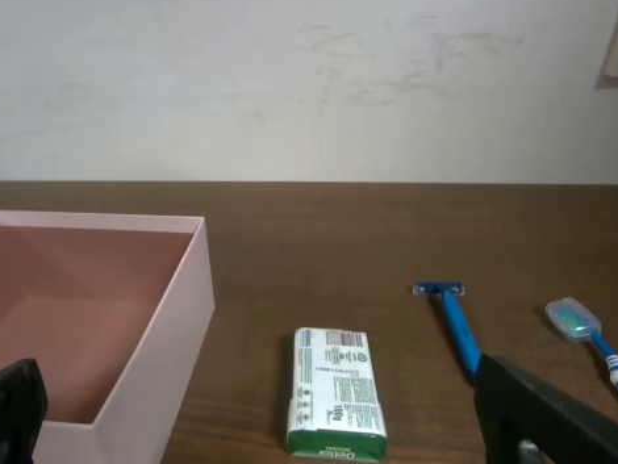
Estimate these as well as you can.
<question>Please report the left/right offset of the small green-and-white box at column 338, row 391 from the gripper.</question>
<answer>Right: 0.055m.</answer>
<question>If the hand keeps moving straight where it points, how far until the fingertips are level with the small green-and-white box?</question>
<answer>0.127m.</answer>
<question>Is moving up or moving down in the wrist cam view what aims the gripper at the small green-and-white box?</question>
<answer>Down.</answer>
